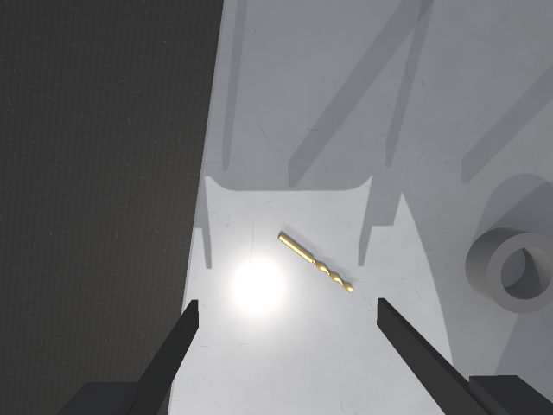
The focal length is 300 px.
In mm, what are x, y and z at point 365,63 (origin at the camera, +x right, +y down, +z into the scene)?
(54, -86, 182)

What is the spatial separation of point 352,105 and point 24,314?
1.326 meters

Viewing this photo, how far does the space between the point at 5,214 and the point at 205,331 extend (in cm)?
118.1

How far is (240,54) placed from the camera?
0.179m

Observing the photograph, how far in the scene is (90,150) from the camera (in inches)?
39.38

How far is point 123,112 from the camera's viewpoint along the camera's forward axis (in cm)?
99.2

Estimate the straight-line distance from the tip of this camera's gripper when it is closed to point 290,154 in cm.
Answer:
9.1

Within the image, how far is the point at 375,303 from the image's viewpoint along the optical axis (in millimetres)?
198

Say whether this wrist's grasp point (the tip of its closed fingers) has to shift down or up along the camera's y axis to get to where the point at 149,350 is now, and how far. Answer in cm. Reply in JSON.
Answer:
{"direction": "down", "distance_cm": 45.5}

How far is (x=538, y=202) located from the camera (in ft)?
0.642

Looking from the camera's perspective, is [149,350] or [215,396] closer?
[215,396]

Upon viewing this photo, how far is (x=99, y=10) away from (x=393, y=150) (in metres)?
1.152

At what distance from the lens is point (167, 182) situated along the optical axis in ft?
3.351

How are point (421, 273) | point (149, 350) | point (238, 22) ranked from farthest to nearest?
point (149, 350) → point (421, 273) → point (238, 22)

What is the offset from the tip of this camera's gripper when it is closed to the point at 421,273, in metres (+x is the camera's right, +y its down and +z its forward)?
(0.088, -0.009, 0.046)

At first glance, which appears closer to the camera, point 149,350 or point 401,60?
point 401,60

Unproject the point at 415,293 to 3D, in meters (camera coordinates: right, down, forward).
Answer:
(0.090, 0.056, 0.199)

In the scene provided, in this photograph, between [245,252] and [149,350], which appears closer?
[245,252]

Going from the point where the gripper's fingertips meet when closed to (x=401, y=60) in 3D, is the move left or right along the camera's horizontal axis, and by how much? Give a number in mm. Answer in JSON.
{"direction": "right", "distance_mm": 69}

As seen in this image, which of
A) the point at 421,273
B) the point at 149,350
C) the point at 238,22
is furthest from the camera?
the point at 149,350

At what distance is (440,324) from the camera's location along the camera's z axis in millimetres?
202

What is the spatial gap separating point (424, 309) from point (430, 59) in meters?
0.158

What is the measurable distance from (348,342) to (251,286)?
74 millimetres

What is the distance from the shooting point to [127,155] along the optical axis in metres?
1.007

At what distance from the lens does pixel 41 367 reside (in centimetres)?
106.9

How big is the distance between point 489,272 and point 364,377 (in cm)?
10.3

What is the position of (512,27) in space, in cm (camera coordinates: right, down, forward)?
(14.3, -10.9, 18.4)
